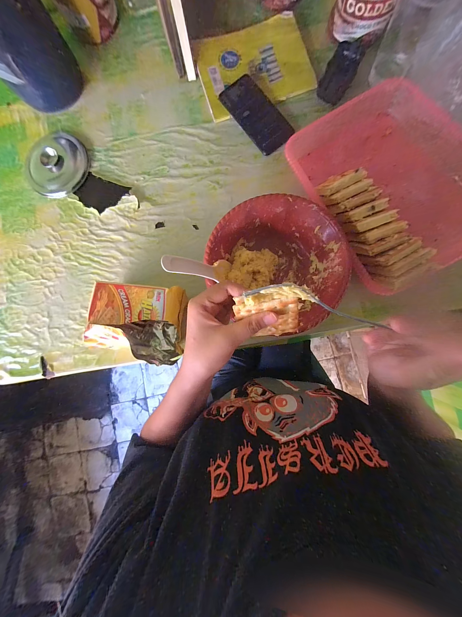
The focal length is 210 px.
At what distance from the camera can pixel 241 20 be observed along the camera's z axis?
43.2cm

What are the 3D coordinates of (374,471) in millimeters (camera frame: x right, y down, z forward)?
(237, 270, 343)

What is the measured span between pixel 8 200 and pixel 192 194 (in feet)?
1.260

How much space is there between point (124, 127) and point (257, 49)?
0.308 meters

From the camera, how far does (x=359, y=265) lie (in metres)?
0.337

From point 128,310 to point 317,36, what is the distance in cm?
66.2

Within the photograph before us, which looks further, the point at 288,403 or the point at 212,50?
the point at 212,50

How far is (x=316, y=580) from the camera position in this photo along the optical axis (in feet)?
1.061

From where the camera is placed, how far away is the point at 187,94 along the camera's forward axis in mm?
422

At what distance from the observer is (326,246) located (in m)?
0.332

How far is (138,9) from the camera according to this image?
17.16 inches

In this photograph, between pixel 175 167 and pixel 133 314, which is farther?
pixel 175 167

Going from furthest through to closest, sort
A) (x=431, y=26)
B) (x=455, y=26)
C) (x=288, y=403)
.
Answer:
(x=431, y=26) > (x=455, y=26) > (x=288, y=403)

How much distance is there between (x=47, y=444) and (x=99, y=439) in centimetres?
31.1

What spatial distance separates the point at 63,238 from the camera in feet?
1.360

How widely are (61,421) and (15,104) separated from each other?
54.89 inches

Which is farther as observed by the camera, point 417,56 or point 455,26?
point 417,56

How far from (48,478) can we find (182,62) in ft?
6.164

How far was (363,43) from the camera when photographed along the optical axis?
0.384 metres

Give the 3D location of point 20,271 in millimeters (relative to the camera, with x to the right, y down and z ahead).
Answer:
(-427, -76, 420)

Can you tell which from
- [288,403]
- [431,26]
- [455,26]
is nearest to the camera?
[288,403]

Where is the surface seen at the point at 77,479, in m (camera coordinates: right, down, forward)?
(-0.860, 0.957, 1.161)

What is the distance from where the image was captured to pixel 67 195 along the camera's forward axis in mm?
425
